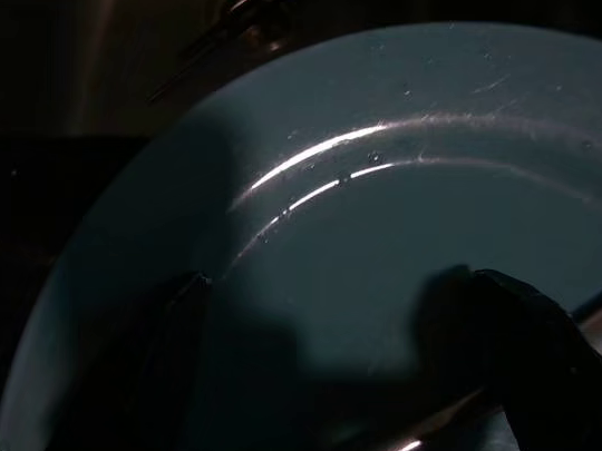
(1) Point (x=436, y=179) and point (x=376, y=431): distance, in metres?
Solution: 0.064 metres
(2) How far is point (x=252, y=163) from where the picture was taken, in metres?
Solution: 0.120 metres
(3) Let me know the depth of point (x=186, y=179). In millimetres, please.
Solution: 113 millimetres
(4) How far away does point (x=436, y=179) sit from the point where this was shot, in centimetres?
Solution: 12.1 centimetres
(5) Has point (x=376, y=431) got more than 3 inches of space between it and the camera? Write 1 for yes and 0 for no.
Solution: 1
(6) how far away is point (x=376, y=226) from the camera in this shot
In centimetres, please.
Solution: 11.9 centimetres
